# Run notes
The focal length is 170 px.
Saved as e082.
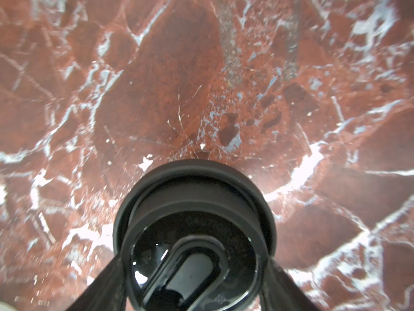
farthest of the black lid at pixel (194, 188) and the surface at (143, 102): The surface at (143, 102)
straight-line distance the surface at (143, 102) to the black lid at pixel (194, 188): 9 cm
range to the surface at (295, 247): 17 cm
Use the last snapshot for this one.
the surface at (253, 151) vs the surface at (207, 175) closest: The surface at (207, 175)
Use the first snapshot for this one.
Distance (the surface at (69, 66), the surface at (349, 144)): 23 cm
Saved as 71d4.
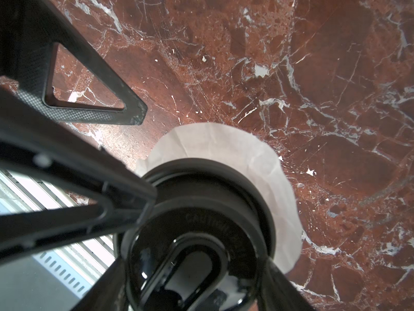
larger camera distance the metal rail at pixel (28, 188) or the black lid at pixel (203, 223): The metal rail
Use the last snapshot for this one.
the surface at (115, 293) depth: 7 cm
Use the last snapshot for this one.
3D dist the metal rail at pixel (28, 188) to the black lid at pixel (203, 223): 34 cm
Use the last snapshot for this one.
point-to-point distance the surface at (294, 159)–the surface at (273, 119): 6 cm
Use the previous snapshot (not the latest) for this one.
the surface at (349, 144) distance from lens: 15 cm
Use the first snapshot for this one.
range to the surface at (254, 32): 13 cm
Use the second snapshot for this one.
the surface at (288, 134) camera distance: 26 cm
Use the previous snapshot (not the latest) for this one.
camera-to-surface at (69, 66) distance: 13 cm
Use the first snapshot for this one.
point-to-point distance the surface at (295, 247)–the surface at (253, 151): 9 cm
